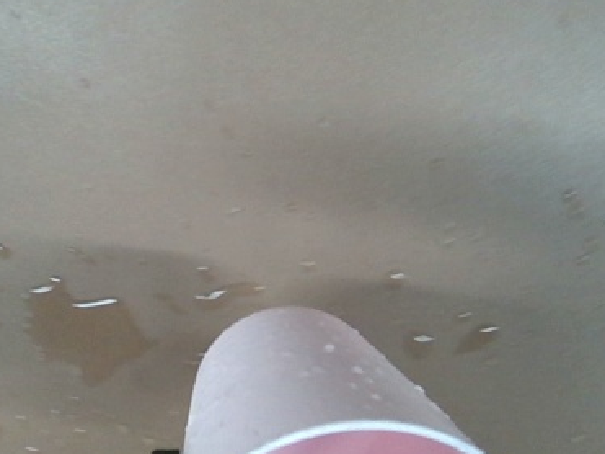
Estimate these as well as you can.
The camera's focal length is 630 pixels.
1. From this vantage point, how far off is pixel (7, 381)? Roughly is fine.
It's about 258 mm away.
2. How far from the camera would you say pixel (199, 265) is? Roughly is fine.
Pixel (199, 265) sits about 255 mm away.
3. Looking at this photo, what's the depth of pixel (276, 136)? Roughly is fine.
That's 248 mm.
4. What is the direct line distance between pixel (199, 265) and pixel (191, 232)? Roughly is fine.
Just about 14 mm.
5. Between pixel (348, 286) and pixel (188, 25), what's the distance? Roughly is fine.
~120 mm
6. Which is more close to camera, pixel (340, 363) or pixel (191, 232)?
Pixel (340, 363) is the nearer one.
